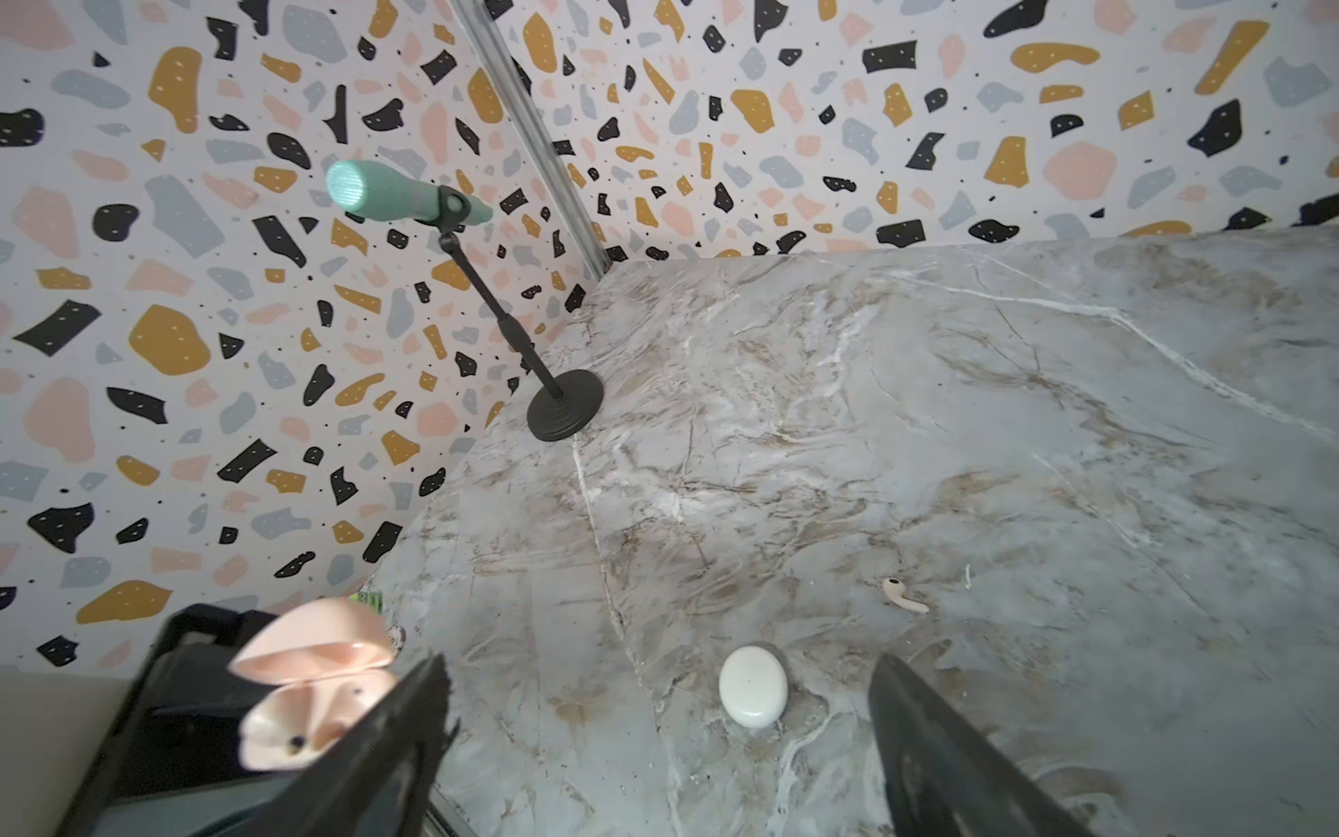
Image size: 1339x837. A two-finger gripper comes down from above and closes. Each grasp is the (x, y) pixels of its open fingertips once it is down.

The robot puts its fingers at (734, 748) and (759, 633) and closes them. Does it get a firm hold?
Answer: Yes

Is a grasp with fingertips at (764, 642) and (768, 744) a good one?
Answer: Yes

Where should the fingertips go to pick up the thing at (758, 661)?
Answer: [[722, 727], [789, 654]]

